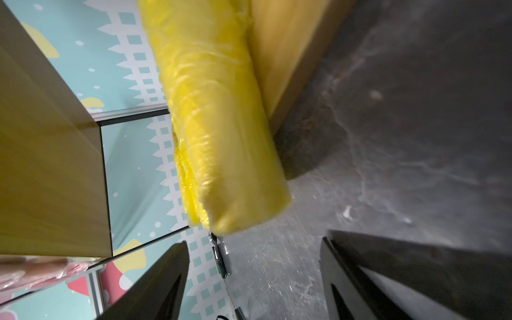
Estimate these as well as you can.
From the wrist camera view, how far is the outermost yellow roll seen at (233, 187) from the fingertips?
4.1cm

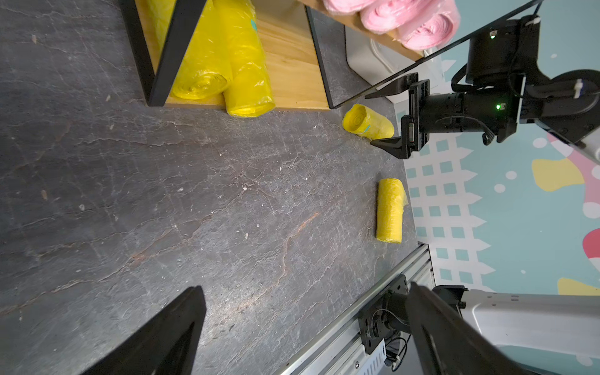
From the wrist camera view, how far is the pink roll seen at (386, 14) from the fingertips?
19.4cm

